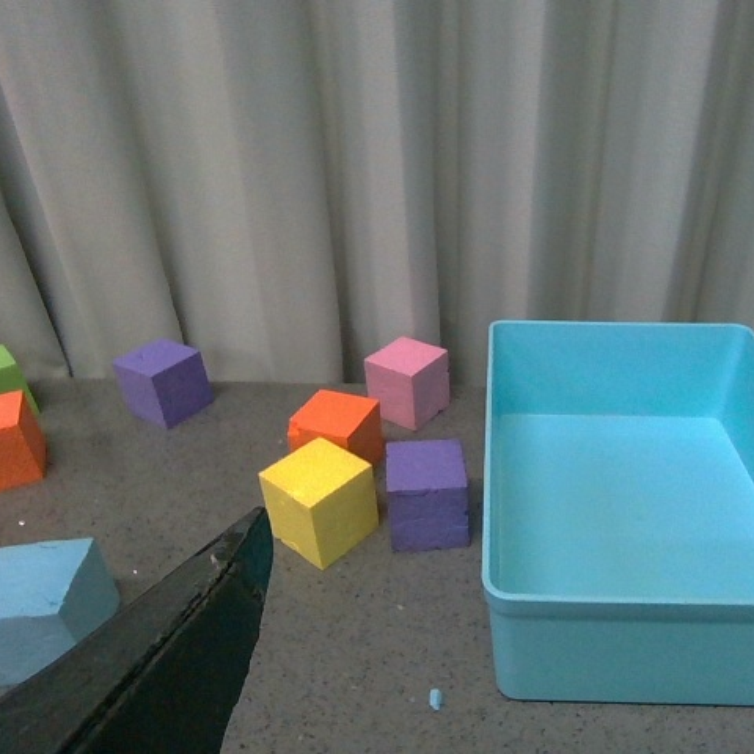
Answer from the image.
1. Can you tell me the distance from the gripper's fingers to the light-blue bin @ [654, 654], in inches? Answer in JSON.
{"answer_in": 10.8}
